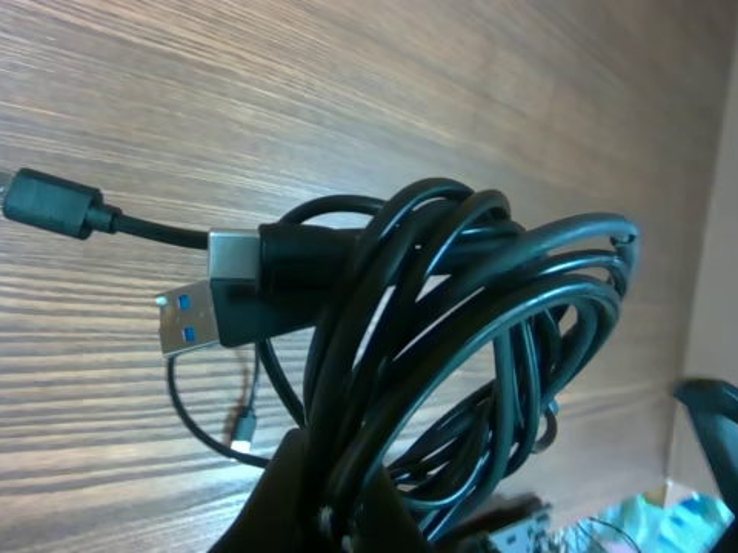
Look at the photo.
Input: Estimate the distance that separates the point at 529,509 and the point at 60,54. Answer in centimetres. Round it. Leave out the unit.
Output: 60
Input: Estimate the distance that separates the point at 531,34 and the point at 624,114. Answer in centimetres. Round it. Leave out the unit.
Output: 20
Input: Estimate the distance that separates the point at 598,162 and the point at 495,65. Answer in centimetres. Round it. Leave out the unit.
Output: 21
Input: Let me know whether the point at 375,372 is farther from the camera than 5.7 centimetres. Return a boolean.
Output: True
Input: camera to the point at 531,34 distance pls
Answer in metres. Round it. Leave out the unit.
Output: 0.47
